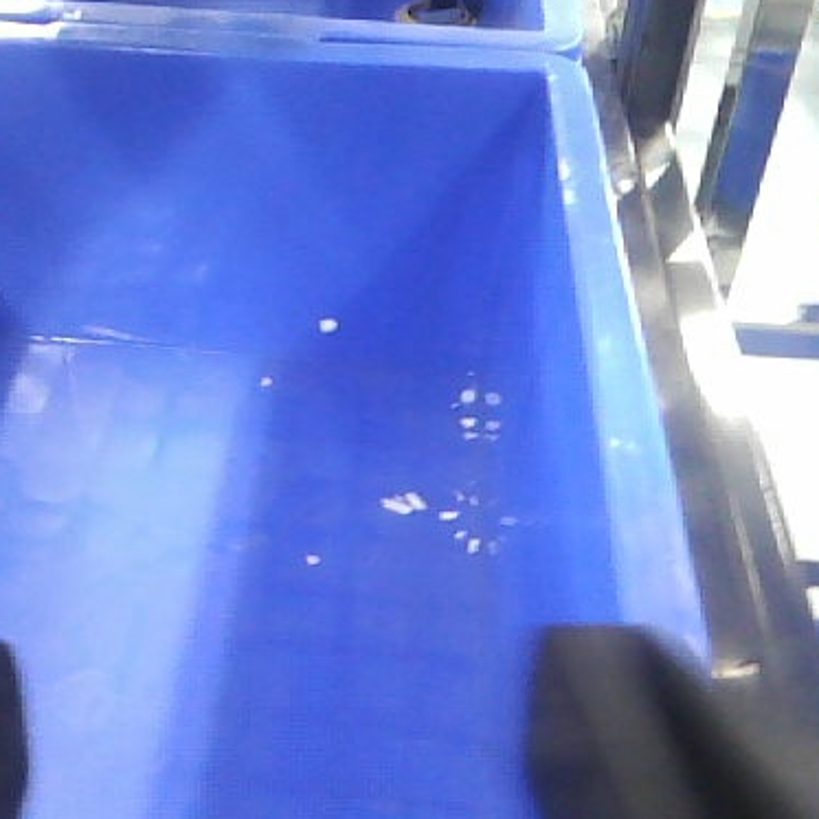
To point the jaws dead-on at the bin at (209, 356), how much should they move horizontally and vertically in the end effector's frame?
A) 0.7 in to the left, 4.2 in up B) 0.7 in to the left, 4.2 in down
B) 0.7 in to the left, 4.2 in down

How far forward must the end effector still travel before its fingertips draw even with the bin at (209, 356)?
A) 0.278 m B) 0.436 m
B) 0.436 m

